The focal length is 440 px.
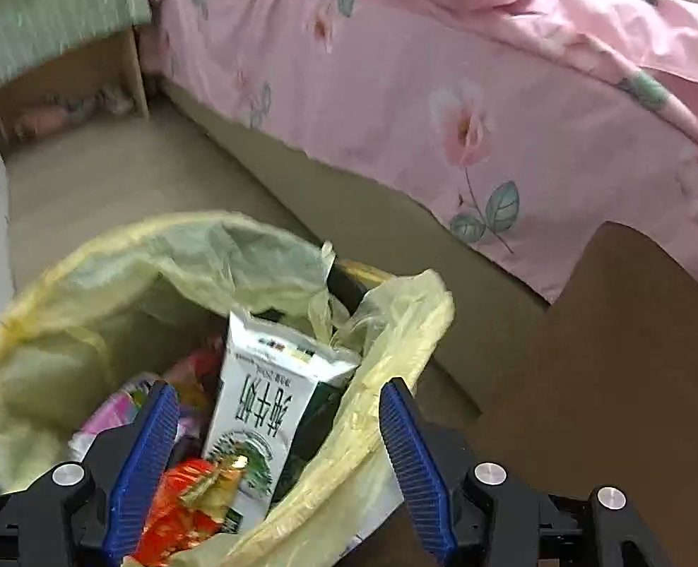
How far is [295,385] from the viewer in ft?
0.757

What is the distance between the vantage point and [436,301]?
0.642 feet

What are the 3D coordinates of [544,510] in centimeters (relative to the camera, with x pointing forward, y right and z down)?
(7.2, 4.0, 4.4)

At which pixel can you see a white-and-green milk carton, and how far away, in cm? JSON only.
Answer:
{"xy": [256, 414], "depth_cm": 23.6}

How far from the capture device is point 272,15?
0.691 metres

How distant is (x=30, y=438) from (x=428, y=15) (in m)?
0.549

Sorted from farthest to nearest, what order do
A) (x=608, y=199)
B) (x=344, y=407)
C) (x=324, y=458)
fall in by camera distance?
(x=608, y=199) → (x=344, y=407) → (x=324, y=458)

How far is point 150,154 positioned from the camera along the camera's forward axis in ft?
4.027

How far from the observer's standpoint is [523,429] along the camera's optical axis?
0.167 m

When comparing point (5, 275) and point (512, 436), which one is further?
point (5, 275)

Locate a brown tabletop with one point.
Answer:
[666,371]

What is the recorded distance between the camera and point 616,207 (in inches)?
14.43

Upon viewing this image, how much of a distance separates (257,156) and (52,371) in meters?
0.880

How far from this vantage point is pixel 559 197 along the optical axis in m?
0.419

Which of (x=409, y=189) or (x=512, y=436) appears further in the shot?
(x=409, y=189)

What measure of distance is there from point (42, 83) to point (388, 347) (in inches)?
70.76

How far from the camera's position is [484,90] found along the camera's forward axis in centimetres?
43.8

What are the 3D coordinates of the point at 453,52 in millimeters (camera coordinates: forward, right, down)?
(446, 130, -263)

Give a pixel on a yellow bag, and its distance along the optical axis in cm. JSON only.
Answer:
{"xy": [51, 315], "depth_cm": 18.9}

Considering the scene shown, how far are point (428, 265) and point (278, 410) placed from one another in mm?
457
